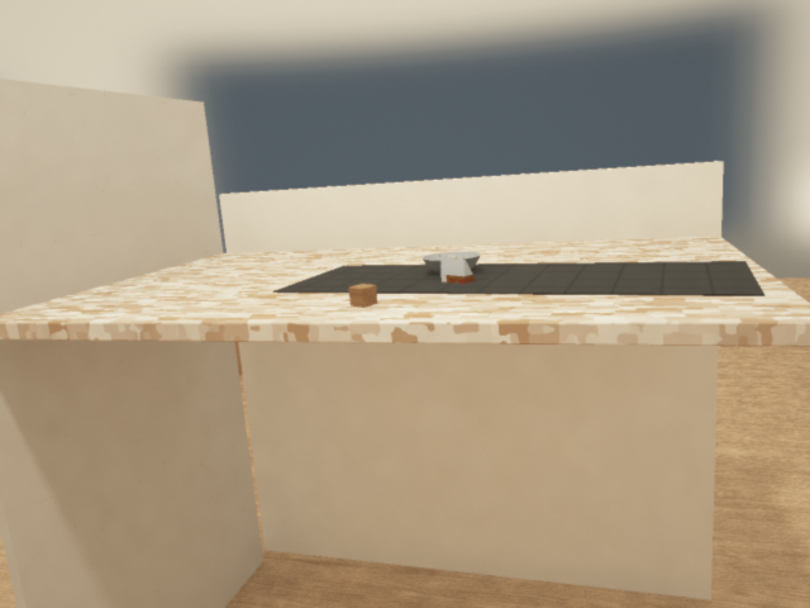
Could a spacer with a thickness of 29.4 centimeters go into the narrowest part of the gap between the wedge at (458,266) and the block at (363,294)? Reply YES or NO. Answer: NO
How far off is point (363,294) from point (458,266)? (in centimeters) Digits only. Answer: 17.8
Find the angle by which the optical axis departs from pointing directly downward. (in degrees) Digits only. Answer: 78
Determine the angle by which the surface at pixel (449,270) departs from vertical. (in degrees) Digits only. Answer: 0
